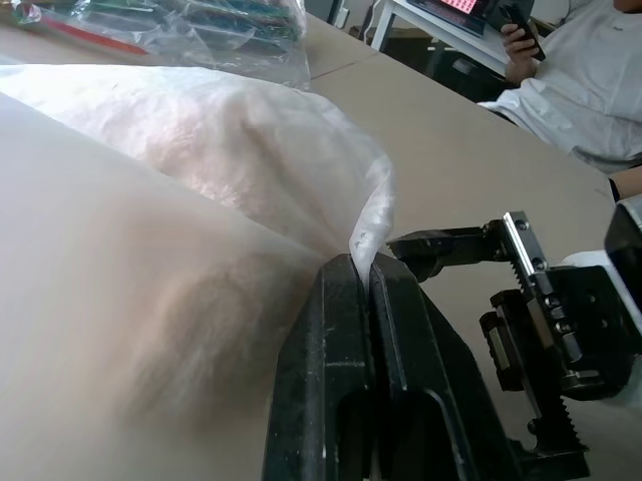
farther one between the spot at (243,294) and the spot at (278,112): the spot at (278,112)
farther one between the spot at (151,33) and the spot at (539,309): the spot at (151,33)
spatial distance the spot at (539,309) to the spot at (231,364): 4.7 inches
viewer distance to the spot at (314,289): 2.9 inches
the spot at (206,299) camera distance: 3.0 inches
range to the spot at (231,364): 2.9 inches
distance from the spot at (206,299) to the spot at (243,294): 0.3 inches
